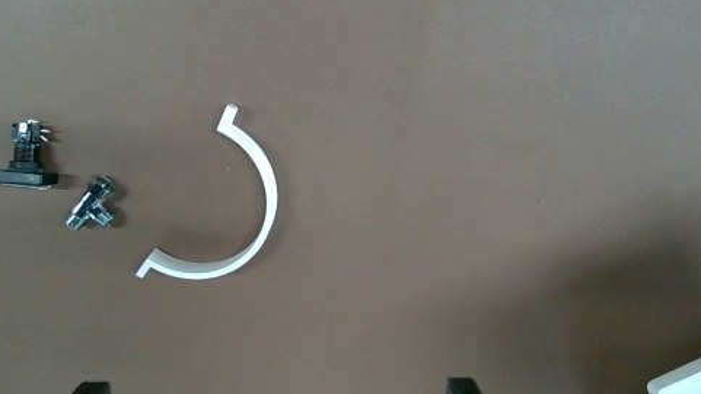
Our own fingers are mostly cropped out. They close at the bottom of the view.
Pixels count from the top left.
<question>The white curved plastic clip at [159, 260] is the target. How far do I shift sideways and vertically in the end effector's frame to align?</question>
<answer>15.0 cm to the left, then 5.6 cm down</answer>
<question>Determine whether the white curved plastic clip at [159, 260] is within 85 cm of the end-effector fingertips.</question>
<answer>yep</answer>
